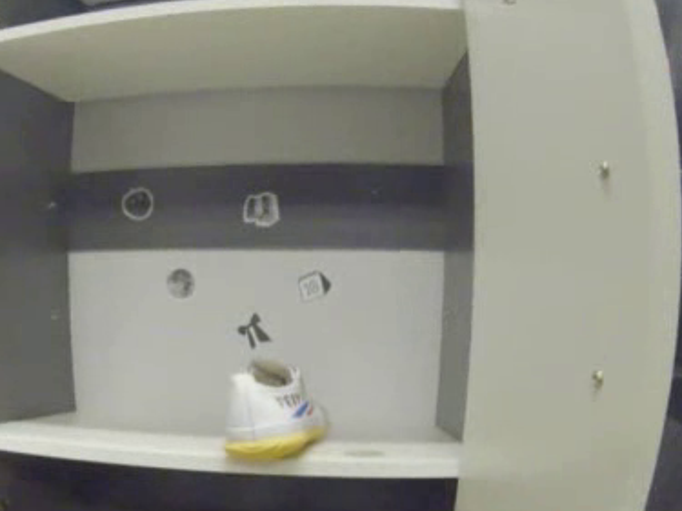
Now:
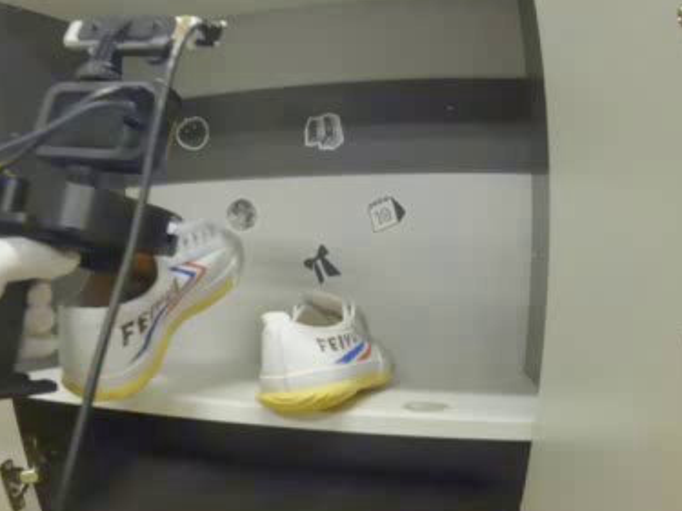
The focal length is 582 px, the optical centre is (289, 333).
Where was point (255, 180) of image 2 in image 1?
[194, 252]
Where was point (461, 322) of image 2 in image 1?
[381, 382]
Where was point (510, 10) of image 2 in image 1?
[435, 101]
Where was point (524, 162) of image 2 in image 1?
[439, 242]
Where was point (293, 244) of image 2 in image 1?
[229, 312]
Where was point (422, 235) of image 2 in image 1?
[345, 306]
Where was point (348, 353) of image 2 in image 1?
[300, 409]
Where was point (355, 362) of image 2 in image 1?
[306, 416]
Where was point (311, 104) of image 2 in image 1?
[251, 182]
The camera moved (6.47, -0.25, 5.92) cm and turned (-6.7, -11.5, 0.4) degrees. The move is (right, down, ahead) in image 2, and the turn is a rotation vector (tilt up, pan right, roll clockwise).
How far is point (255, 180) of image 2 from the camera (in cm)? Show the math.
In image 1: (194, 252)
Lens distortion: too large to triangulate
Depth by eye ≈ 67.2 cm
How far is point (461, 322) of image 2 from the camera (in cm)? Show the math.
In image 1: (381, 382)
Lens distortion: too large to triangulate
Depth by eye ≈ 65.4 cm
